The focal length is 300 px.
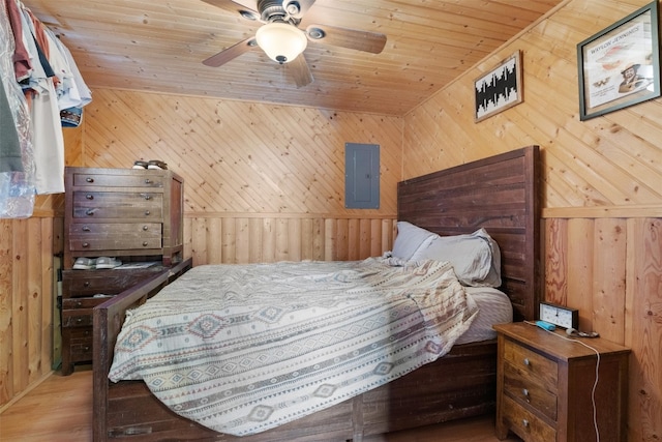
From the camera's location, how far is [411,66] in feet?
8.21

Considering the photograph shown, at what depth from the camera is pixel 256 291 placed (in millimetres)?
1802

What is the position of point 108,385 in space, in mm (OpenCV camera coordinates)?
(-944, 696, 1283)

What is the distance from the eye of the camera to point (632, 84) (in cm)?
143

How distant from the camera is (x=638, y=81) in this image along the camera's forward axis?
1401 mm

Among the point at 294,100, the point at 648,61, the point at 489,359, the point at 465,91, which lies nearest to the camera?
the point at 648,61

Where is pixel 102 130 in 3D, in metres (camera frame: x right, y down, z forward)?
(-2.20, -0.87, 2.93)

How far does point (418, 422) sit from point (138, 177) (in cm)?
256

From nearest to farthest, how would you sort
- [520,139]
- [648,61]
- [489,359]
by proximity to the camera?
1. [648,61]
2. [489,359]
3. [520,139]

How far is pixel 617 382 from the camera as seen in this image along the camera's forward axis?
1375 mm

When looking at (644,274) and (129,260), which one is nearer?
(644,274)

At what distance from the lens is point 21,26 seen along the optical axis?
1.43m

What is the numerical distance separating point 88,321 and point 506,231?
10.3 ft

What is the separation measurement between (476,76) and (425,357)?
2.21m

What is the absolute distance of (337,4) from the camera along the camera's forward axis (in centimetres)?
178

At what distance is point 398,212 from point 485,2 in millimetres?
2162

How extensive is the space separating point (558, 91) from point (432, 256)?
1.31 meters

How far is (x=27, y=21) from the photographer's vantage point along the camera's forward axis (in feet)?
5.06

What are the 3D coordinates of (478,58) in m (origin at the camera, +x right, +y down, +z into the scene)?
(1.15, -1.27, 2.37)

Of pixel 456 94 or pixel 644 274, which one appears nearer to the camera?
pixel 644 274

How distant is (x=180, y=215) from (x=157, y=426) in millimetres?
2032

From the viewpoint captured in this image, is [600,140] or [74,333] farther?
[74,333]

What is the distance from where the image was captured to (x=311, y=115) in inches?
133
